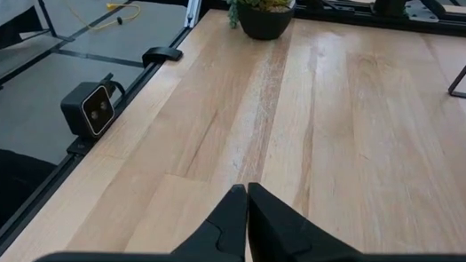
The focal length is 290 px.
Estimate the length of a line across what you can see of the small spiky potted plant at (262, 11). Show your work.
Physical size ~ 10.8 cm
Edges: (229, 11), (293, 11)
Size in pixels = 293 - 229 = 64 px
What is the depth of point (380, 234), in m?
0.24
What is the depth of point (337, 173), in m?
0.28
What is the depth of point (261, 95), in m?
0.38
